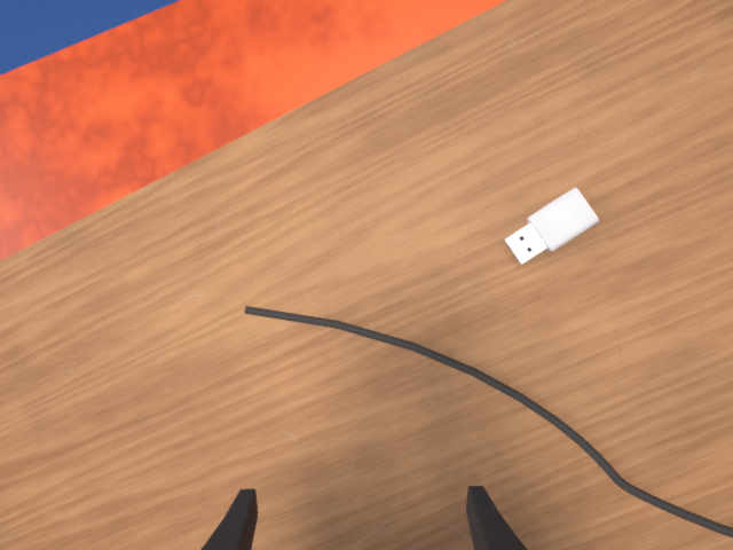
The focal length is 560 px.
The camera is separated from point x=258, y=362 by 241 millimeters.
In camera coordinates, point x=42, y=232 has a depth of 263 millimeters.
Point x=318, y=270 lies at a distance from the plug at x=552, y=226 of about 96 millimeters.
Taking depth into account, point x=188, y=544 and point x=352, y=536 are 73 millimeters apart.
